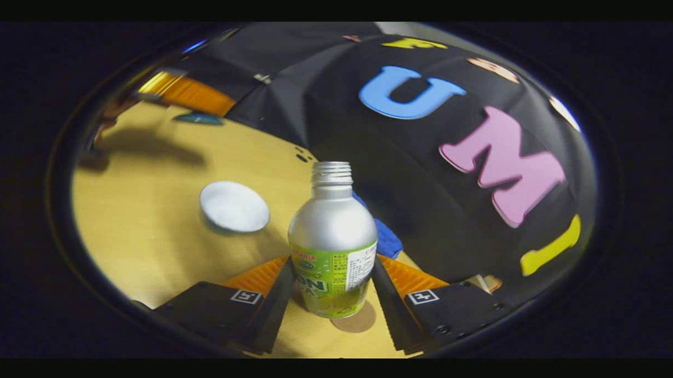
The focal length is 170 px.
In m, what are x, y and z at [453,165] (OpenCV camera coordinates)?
(0.344, -0.088, 0.392)

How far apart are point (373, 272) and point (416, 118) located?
0.527 meters

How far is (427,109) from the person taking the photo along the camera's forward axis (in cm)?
41.3

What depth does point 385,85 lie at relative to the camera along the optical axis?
0.479 meters

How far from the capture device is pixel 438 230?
0.416 metres

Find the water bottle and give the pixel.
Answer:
[333, 240]

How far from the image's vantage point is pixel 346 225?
101 millimetres

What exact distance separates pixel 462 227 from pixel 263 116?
2.857ft

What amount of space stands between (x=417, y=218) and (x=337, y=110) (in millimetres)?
543

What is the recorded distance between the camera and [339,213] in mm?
104

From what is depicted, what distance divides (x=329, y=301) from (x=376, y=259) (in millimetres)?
58

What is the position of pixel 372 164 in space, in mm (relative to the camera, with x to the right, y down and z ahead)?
(121, -94, 548)

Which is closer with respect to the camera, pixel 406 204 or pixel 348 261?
pixel 348 261

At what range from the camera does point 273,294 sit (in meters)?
0.072

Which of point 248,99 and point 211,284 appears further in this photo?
point 248,99

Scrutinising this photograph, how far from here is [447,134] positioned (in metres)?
0.393

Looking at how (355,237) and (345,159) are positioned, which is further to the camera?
(345,159)

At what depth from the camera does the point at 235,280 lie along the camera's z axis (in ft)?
0.262
